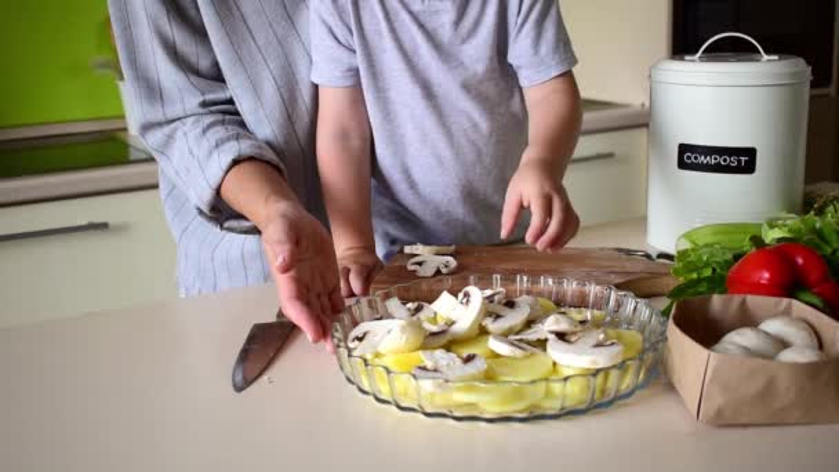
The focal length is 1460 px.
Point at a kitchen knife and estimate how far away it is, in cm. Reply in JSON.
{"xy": [260, 351], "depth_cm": 136.4}
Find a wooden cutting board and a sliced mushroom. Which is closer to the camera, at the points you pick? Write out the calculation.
Wooden cutting board: pixel (549, 265), depth ≈ 157.9 cm
Sliced mushroom: pixel (587, 351), depth ≈ 119.2 cm
Comparison: 119.2 < 157.9
Closer: sliced mushroom
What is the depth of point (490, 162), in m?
1.707
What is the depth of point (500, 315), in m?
1.289
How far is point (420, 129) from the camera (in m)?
1.676
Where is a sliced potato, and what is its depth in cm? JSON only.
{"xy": [500, 396], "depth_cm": 116.7}
